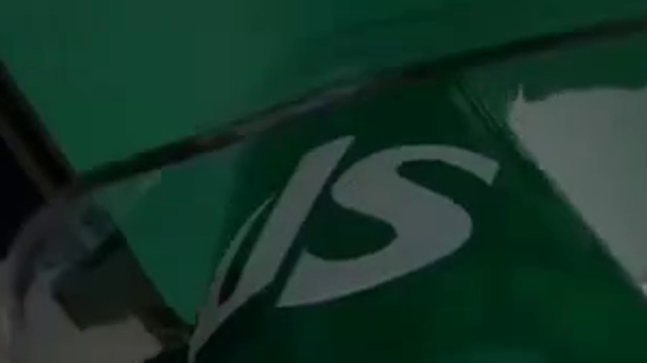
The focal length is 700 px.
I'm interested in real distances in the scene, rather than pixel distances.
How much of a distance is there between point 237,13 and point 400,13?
0.043 metres

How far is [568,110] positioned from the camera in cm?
17.6

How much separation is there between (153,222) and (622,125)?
0.452 feet

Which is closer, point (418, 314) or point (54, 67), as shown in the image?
point (418, 314)

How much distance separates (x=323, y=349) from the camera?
75 millimetres

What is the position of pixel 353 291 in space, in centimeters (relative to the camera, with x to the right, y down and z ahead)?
(0.3, 1.3, 8.0)

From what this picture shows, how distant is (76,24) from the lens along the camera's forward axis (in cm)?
19.8

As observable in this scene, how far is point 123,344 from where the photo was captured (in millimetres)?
241

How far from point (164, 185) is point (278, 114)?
0.044 m

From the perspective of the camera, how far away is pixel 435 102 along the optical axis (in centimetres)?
18.1

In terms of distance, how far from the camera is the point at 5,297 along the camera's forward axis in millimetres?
242

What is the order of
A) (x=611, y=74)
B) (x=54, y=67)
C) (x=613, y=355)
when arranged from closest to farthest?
(x=613, y=355) < (x=611, y=74) < (x=54, y=67)

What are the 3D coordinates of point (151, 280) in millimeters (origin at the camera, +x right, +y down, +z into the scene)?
(-56, 32, 227)

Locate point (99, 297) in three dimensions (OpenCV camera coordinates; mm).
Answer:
(-75, 39, 234)

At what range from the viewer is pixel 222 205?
0.691ft

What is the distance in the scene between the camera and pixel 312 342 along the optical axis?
7.6 centimetres

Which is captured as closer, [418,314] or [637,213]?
[418,314]

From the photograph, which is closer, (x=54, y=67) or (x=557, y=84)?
(x=557, y=84)

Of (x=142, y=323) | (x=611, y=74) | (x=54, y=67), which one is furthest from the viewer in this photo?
(x=142, y=323)

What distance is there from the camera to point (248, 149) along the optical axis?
200 mm

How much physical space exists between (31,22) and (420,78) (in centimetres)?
10.9

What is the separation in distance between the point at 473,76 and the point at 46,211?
13.9 centimetres

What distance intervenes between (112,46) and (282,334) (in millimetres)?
141
